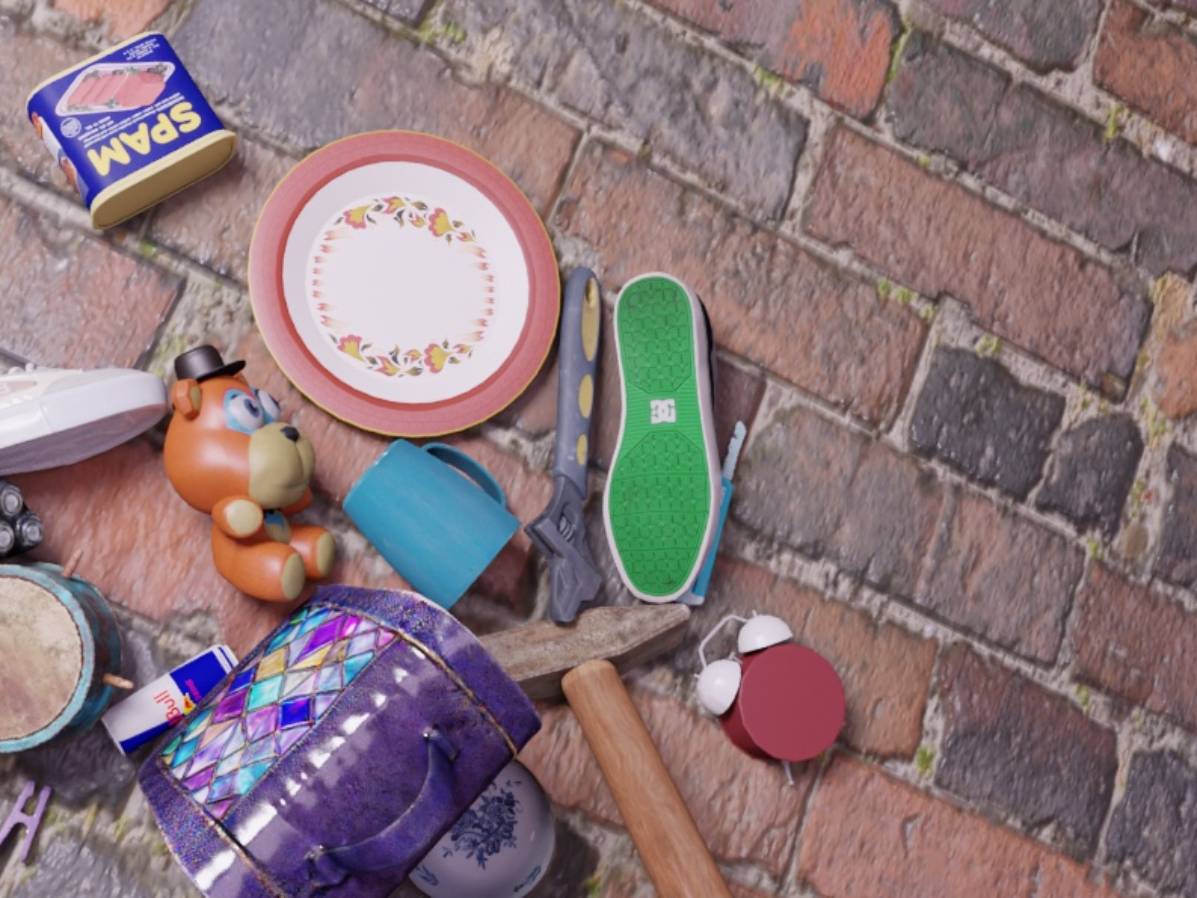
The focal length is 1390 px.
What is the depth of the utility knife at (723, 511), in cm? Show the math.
Edges: (746, 427), (691, 606)
Physical size parallel to the image plane ≈ 14.0 cm
Apparent size = sqrt((746 - 691)^2 + (606 - 427)^2) = 187 px
Distance = focal length * physical size / apparent size = 1390 * 14.0 / 187 = 104.1 cm
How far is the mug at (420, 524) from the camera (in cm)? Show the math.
Edges: (378, 458), (488, 567)
Physical size parallel to the image plane ≈ 10.8 cm
Apparent size = sqrt((488 - 378)^2 + (567 - 458)^2) = 155 px
Distance = focal length * physical size / apparent size = 1390 * 10.8 / 155 = 96.9 cm
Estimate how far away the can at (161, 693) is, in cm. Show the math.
Edges: (110, 737), (234, 654)
Physical size parallel to the image plane ≈ 9.8 cm
Apparent size = sqrt((234 - 110)^2 + (737 - 654)^2) = 149 px
Distance = focal length * physical size / apparent size = 1390 * 9.8 / 149 = 91.4 cm
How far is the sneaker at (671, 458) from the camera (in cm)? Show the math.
Edges: (664, 273), (662, 603)
Physical size parallel to the image plane ≈ 24.2 cm
Apparent size = sqrt((664 - 662)^2 + (603 - 273)^2) = 330 px
Distance = focal length * physical size / apparent size = 1390 * 24.2 / 330 = 101.9 cm
